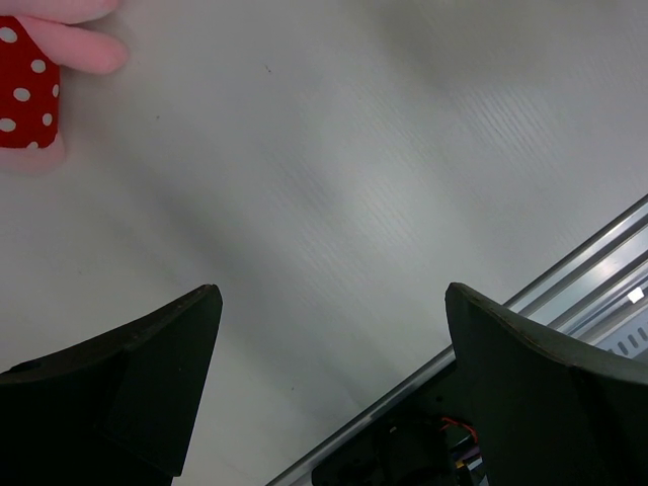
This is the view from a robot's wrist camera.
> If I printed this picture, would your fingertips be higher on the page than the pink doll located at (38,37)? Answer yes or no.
No.
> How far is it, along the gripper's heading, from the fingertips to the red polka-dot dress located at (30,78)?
~13.4 cm.
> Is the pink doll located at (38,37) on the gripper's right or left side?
Left.
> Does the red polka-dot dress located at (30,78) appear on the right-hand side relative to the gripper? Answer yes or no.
No.
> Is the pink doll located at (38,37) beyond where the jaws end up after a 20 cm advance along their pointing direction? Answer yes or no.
No.
